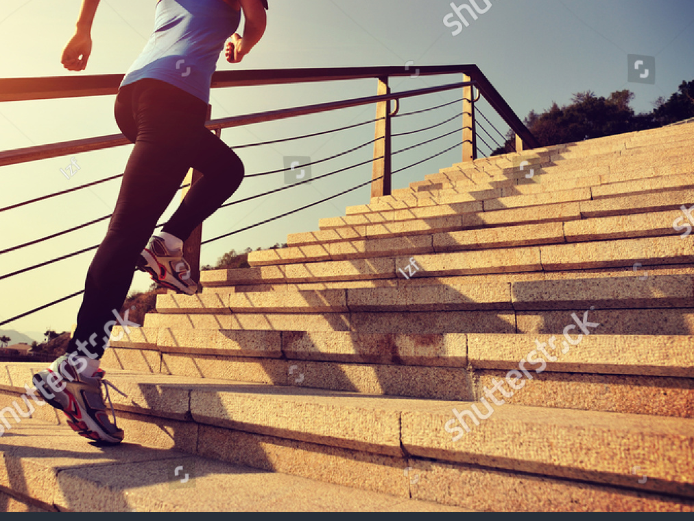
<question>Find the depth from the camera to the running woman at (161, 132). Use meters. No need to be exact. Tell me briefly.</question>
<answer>About 1.7 m.</answer>
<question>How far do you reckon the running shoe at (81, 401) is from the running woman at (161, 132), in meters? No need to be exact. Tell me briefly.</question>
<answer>About 0.7 m.</answer>
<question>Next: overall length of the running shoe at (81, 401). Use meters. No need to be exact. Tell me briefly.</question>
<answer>Probably 0.3 m.</answer>
